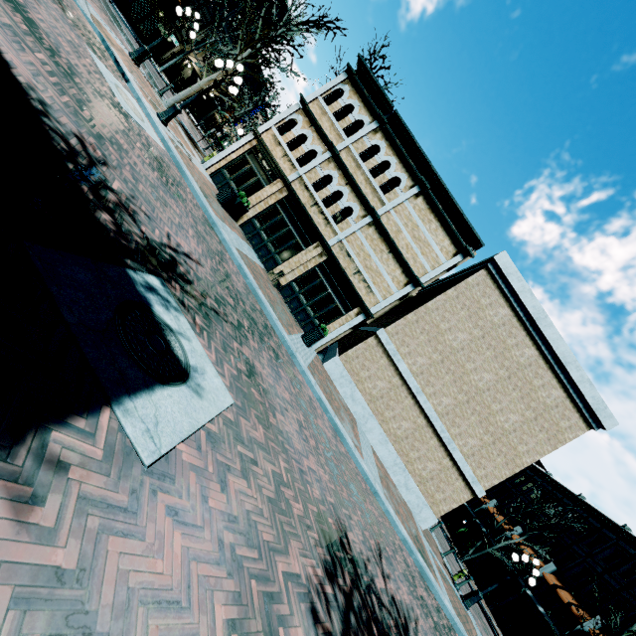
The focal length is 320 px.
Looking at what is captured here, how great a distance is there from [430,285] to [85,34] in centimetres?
2379

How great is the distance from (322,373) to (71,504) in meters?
12.5

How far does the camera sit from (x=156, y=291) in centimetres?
417

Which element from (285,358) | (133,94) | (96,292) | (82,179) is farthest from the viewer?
(133,94)

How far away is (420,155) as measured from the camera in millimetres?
15836

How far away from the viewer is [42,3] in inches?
271

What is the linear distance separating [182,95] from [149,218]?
14.9 meters

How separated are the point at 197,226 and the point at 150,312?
5439 mm

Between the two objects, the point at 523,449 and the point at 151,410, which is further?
the point at 523,449

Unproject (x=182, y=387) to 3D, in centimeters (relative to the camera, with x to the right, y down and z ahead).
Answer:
(-148, 75, 346)

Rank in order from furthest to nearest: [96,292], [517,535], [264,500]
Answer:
[517,535] > [264,500] > [96,292]

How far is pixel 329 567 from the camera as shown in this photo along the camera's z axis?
428 centimetres

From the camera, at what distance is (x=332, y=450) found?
8172 mm

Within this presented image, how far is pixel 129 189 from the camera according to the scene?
17.7 ft

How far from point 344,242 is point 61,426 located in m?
15.1

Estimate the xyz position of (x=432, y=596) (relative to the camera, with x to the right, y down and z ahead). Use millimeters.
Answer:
(3389, 8231, 9391)

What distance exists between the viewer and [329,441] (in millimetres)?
8438

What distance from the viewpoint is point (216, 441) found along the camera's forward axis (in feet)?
11.4

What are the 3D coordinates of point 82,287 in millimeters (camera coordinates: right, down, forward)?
(-2135, -275, 2889)

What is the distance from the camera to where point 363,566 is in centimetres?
548

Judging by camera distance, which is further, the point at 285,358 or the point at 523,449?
the point at 523,449

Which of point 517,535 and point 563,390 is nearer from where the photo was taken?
point 563,390

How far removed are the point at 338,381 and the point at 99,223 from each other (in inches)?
524
